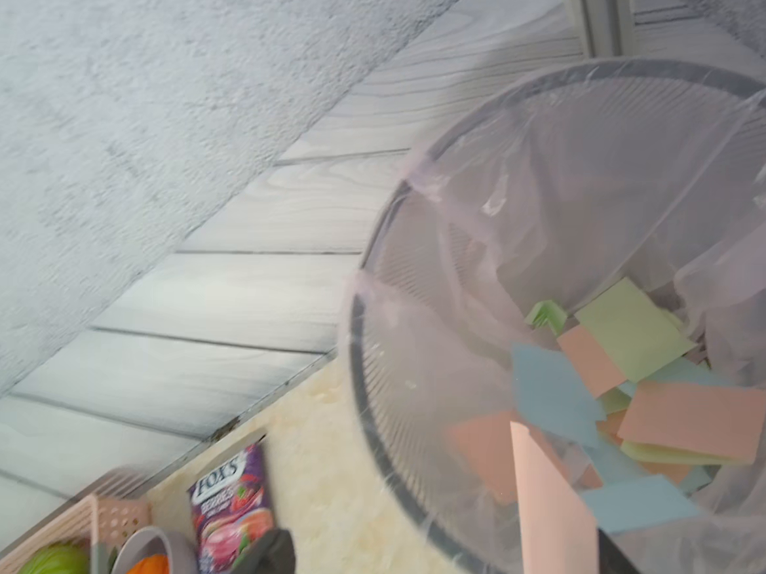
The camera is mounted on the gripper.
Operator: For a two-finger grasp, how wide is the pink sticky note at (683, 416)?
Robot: 0.042 m
